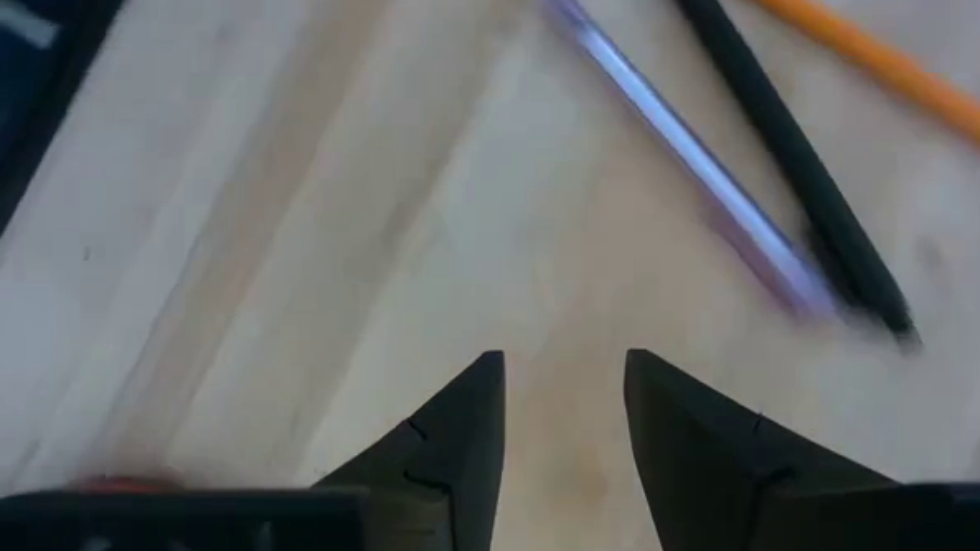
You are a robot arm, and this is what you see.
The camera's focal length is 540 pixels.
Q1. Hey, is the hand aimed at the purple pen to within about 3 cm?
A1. No.

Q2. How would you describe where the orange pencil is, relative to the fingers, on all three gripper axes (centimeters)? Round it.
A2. 10 cm to the right / 6 cm up / 8 cm forward.

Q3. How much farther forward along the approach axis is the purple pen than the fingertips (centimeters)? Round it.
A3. 6 cm.

